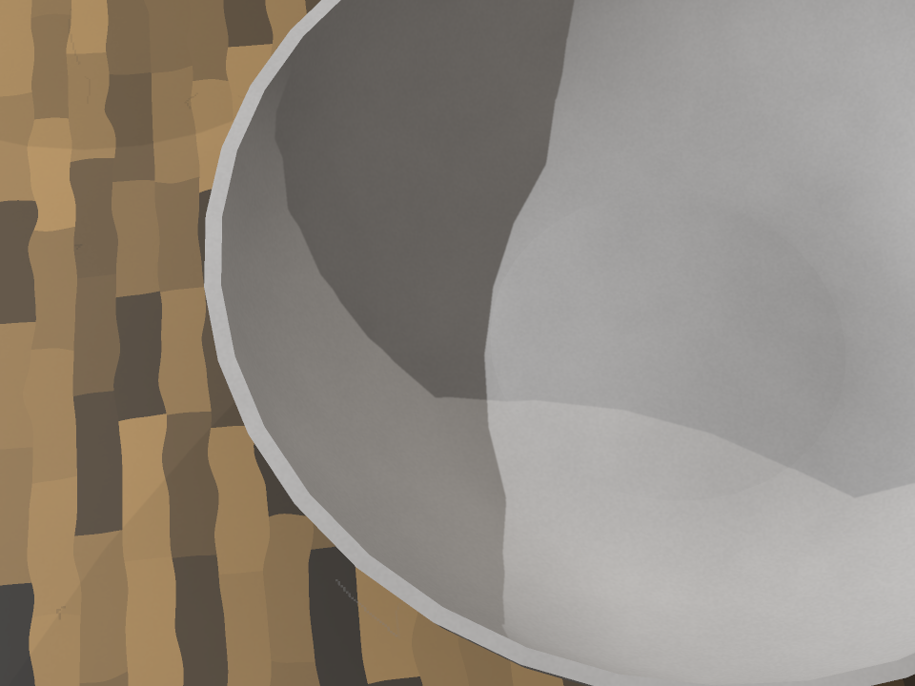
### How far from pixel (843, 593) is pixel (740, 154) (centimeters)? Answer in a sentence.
Between pixel (740, 154) and pixel (843, 593), the distance is 10.4 cm.

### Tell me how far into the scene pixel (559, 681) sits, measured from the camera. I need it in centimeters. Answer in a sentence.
As far as I can tell, pixel (559, 681) is 31.1 cm from the camera.

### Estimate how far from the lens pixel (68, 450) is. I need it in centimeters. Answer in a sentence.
The distance from the camera to pixel (68, 450) is 33.3 cm.

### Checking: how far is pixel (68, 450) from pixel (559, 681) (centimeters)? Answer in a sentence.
The distance of pixel (68, 450) from pixel (559, 681) is about 10.5 cm.

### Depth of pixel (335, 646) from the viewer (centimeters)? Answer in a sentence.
Pixel (335, 646) sits 31.4 cm from the camera.

